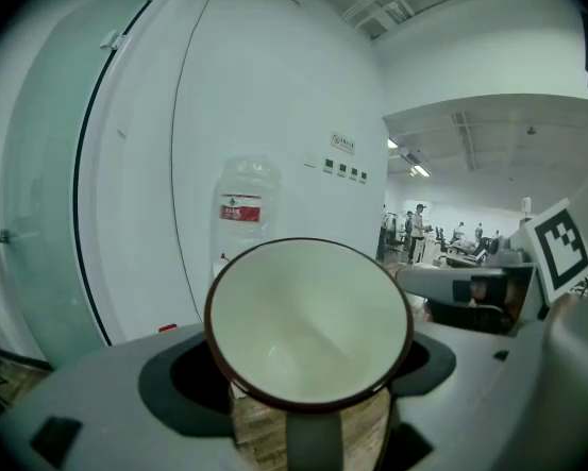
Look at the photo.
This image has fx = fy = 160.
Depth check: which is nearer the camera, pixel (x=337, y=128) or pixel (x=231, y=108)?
pixel (x=231, y=108)

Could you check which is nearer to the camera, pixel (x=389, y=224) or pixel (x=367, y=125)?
pixel (x=367, y=125)

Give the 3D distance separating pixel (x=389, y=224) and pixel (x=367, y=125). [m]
4.205

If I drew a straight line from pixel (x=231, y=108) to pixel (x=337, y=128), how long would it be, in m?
0.750

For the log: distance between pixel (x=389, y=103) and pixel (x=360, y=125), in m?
0.543

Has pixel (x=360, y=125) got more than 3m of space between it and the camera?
No

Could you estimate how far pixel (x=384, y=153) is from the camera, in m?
1.364

